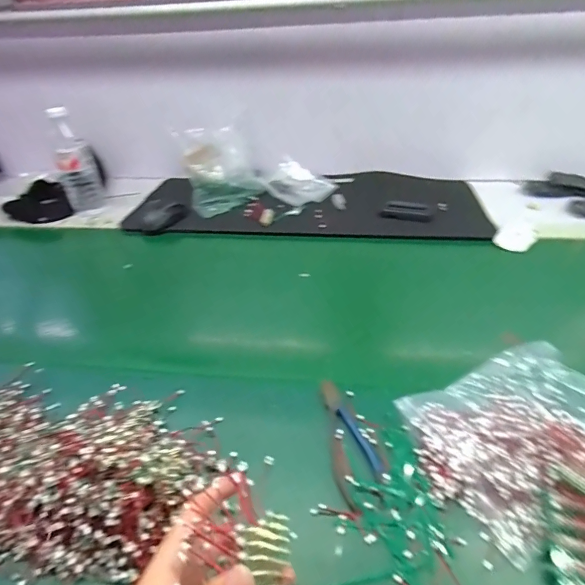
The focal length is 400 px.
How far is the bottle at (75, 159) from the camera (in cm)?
88.6
